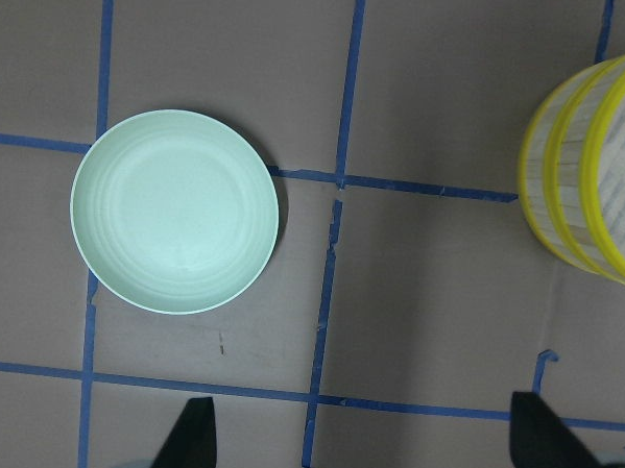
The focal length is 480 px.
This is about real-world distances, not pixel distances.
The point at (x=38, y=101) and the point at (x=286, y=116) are 247 mm apart.
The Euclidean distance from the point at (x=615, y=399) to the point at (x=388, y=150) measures 375 mm.
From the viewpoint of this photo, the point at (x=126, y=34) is 478 mm away.
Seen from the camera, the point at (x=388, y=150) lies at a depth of 493 mm.
